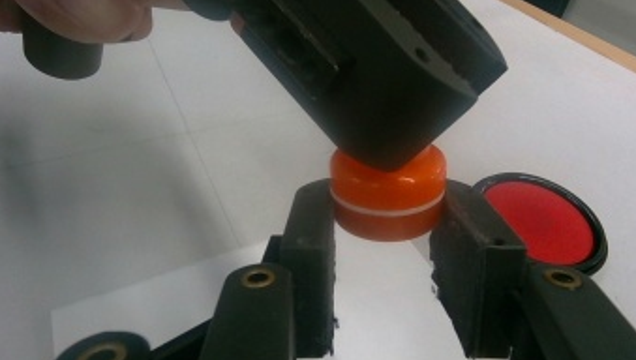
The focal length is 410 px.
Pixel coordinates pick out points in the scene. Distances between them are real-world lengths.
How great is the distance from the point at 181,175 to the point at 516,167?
0.635 ft

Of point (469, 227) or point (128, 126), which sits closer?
point (469, 227)

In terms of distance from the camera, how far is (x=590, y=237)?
0.610 ft

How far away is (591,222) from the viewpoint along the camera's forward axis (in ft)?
0.629

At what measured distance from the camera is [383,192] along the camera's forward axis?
8.3cm

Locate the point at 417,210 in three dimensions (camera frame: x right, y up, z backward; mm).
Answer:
(21, -6, -83)

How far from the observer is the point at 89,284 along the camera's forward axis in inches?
6.67

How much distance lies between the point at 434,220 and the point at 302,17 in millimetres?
44

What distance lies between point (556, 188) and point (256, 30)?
197mm

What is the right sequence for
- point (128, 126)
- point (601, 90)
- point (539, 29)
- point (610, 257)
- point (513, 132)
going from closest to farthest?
point (610, 257), point (128, 126), point (513, 132), point (601, 90), point (539, 29)

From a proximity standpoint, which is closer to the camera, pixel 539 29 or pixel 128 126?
pixel 128 126

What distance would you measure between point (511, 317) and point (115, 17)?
0.107 m

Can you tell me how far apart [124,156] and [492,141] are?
0.220 meters

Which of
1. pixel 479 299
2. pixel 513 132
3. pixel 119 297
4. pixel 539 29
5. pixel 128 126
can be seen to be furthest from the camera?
pixel 539 29

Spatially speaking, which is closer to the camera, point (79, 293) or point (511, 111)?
point (79, 293)

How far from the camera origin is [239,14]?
0.231 feet

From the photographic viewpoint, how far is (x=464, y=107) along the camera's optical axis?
0.066m

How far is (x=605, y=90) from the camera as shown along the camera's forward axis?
12.69 inches

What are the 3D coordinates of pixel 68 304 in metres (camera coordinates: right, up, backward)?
(-0.096, -0.048, -0.163)

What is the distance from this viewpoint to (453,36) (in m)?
0.081

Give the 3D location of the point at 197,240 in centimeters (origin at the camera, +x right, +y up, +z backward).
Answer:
(-5.4, -2.8, -18.8)

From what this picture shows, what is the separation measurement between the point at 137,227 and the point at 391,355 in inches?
4.92

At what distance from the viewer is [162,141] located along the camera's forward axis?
0.780 feet
